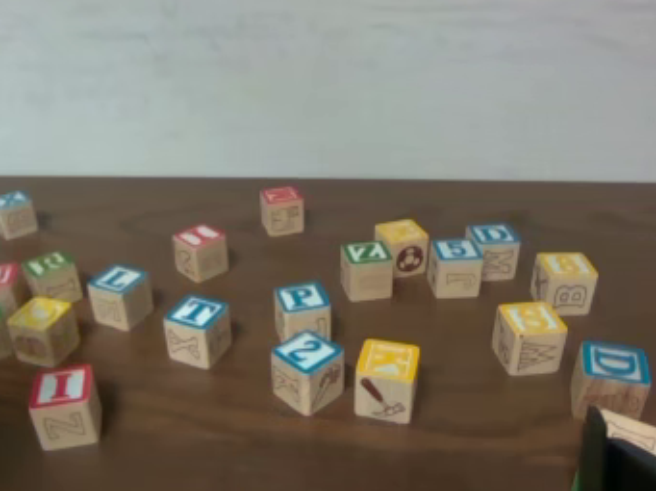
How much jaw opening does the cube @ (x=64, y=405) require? about 3.3 cm
